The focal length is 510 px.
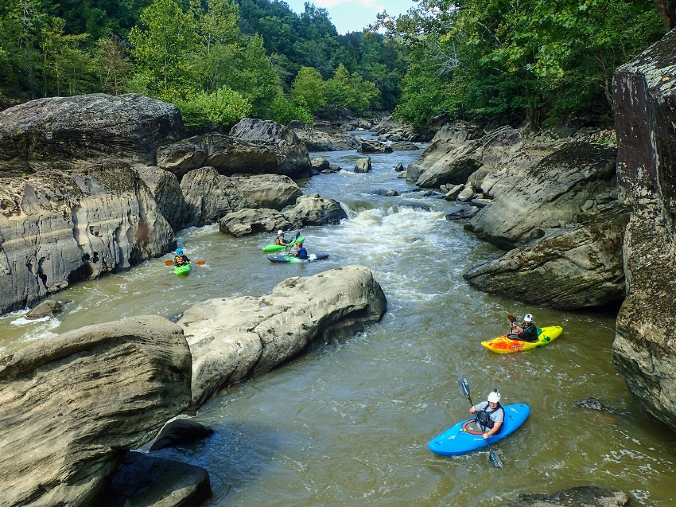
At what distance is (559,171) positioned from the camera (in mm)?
15562

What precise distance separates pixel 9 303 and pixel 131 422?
891 centimetres

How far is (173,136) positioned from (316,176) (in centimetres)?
1115

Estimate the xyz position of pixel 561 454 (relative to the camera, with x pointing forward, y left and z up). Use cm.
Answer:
(727, -322, -289)

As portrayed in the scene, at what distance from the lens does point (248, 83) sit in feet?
139

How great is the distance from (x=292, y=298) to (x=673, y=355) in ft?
23.7

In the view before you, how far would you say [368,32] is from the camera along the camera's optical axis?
19.9 metres

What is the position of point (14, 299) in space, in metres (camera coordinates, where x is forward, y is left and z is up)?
(12.37, 7.92, -1.13)

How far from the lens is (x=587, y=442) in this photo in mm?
7484

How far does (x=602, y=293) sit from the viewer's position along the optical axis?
11.1 m

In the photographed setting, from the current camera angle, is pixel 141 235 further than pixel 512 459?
Yes

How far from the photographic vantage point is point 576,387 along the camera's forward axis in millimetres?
8898

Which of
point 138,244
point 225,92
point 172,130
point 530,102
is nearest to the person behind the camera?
point 138,244

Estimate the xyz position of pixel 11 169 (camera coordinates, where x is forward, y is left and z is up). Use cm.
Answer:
(1769, 1144, 292)

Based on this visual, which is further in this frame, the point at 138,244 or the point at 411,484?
the point at 138,244

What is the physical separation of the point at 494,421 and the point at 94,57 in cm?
3471

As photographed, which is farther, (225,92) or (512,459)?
(225,92)

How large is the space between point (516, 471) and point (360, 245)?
11.4 m

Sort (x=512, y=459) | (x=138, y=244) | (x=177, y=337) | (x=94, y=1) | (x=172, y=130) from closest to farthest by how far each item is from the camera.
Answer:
(x=177, y=337) → (x=512, y=459) → (x=138, y=244) → (x=172, y=130) → (x=94, y=1)

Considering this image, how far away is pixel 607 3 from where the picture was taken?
1144 centimetres

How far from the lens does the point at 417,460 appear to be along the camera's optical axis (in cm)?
729

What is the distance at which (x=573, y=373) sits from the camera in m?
9.39

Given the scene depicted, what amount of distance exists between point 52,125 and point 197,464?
1580cm
